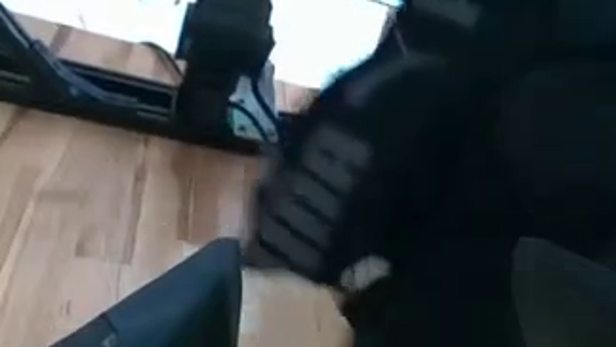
The distance between the camera and the spot at pixel (153, 271) comes out to 49.9 centimeters.
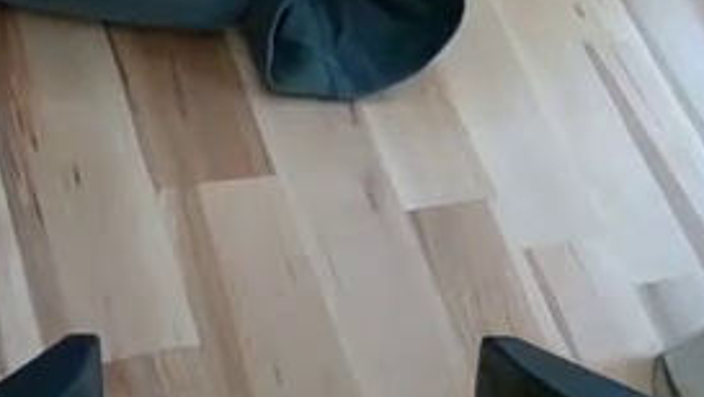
The distance between the camera and the spot at pixel (310, 300) comes out to 25.8 centimeters.
